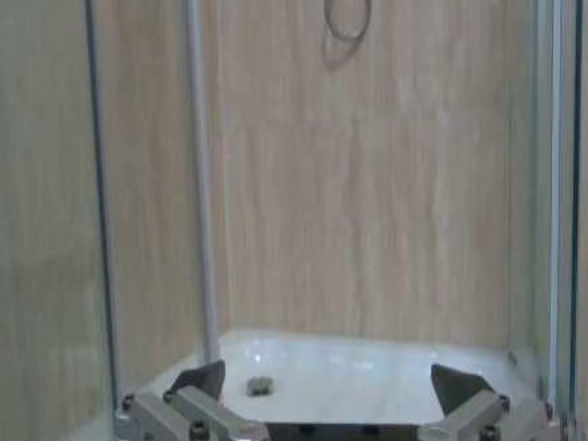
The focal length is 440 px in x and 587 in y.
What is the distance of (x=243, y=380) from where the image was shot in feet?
3.519

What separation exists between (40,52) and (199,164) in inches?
7.75

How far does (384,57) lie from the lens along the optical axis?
1102 mm

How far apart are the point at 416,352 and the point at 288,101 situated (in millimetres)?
600

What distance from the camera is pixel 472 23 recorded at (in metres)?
1.024

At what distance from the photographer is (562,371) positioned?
0.648 m

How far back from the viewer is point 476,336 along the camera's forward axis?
1.045 m

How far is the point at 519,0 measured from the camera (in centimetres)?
98.0

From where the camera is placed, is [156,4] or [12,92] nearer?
[12,92]

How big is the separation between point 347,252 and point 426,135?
30.2cm

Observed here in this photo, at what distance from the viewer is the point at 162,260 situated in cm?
101.9

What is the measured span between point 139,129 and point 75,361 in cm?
56.1

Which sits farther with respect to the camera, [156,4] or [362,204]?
[362,204]

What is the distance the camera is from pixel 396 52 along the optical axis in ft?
3.576

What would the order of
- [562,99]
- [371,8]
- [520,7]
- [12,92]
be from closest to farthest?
[12,92], [562,99], [520,7], [371,8]

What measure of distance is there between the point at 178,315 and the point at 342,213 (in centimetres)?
46.1

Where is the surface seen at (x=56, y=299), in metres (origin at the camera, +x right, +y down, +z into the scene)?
(-0.258, 0.065, 0.480)

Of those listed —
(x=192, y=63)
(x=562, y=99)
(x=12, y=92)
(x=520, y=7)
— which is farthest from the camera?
(x=520, y=7)

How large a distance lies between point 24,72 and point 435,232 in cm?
88.8

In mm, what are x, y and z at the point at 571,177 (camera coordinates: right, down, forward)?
(408, -47, 623)

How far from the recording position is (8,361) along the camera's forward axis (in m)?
0.518

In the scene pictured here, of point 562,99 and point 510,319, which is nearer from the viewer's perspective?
point 562,99

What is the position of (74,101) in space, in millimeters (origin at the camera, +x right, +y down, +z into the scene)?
(-225, -91, 454)
